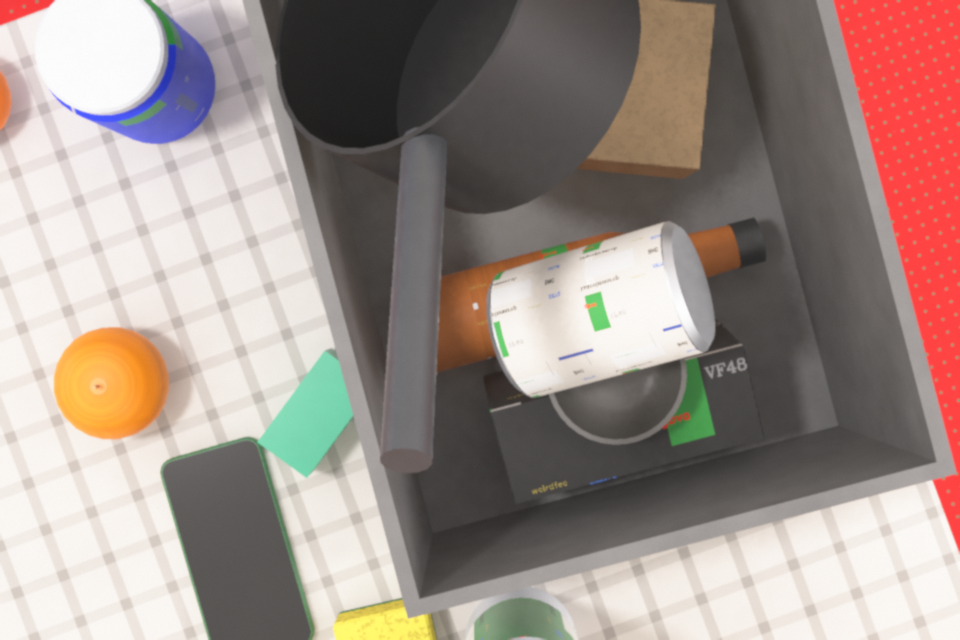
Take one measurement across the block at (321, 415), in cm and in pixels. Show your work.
Real span ≈ 3.9 cm
Edges: (293, 394), (342, 430)
Span in the image = √((342 - 293)² + (430 - 394)²) = 61 px
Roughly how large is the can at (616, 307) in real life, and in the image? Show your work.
Real span ≈ 12.4 cm
Edges: (493, 345), (706, 280)
Span in the image = √((706 - 493)² + (345 - 280)²) = 223 px
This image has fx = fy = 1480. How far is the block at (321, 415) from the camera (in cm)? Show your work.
Distance = focal length · real span / span in the image = 1480 · 3.9 / 61 = 94.6 cm
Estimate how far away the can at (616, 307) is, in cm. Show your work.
Distance = focal length · real span / span in the image = 1480 · 12.4 / 223 = 82.3 cm
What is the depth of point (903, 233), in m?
1.78
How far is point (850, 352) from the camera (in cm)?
91.0
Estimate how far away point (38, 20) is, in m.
1.00
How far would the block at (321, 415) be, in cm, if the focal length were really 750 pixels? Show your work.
Distance = focal length · real span / span in the image = 750 · 3.9 / 61 = 48.0 cm
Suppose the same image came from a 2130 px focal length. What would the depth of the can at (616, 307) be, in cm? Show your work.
Distance = focal length · real span / span in the image = 2130 · 12.4 / 223 = 118.4 cm
